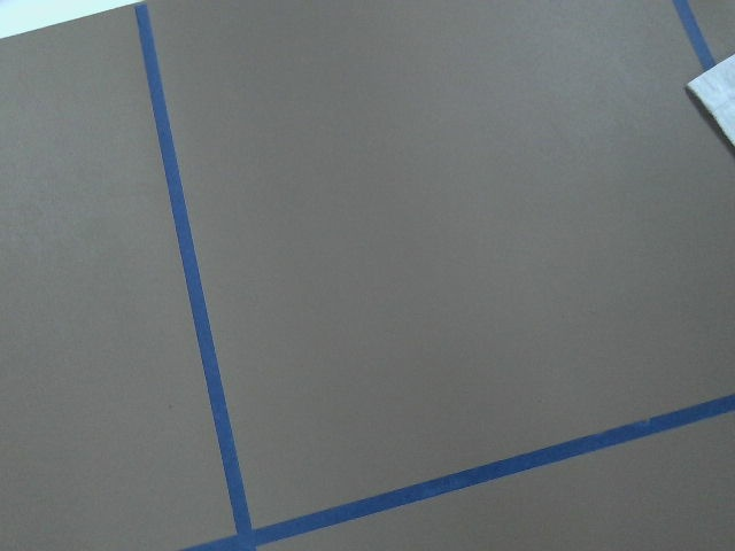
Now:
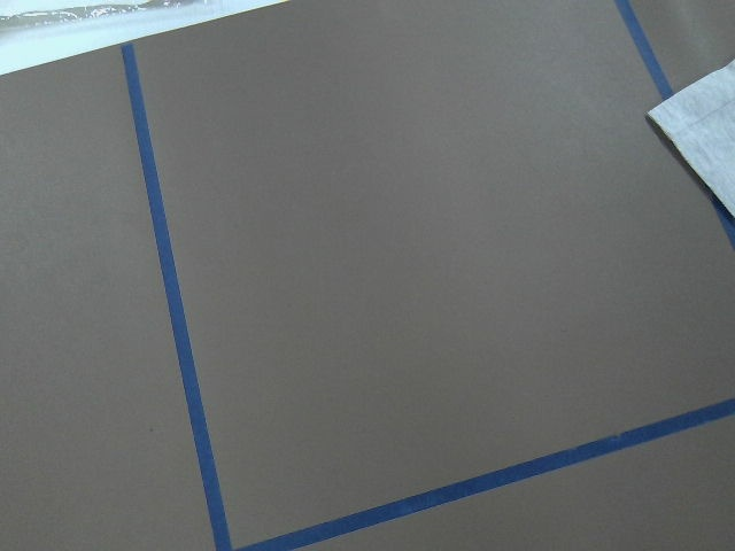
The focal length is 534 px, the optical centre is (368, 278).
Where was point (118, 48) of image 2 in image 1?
[131, 9]
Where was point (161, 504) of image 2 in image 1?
[180, 482]
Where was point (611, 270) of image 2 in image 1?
[645, 249]
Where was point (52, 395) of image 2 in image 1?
[68, 370]
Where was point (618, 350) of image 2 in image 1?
[651, 333]
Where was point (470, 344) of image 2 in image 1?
[497, 325]
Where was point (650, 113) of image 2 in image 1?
[690, 84]
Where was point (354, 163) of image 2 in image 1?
[378, 134]
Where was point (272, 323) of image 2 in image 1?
[293, 299]
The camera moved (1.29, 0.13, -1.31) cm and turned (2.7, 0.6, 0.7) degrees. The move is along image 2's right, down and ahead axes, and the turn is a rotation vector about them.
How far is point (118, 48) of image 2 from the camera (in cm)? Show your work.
In image 1: (131, 9)
Lens distortion: small
With the camera's turn undone = (131, 9) rotated by (-2.7, -0.6, -0.7) degrees = (127, 42)
Parallax in x = 127 - 118 = 9 px, too small to triangulate
Estimated depth ≈ 43.9 cm
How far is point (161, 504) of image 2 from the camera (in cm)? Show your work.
In image 1: (180, 482)
Lens distortion: small
With the camera's turn undone = (180, 482) rotated by (-2.7, -0.6, -0.7) degrees = (173, 515)
Parallax in x = 173 - 161 = 12 px
Pixels from centre = 173 - 368 = -195 px
Depth = (focal length · move right - pixels from centre · move ahead) / parallax = (534 · 1.29 - (-195) · (-1.31)) / 12 = (688.86 - 255.45) / 12 = 433.41 / 12 = 36.1 cm
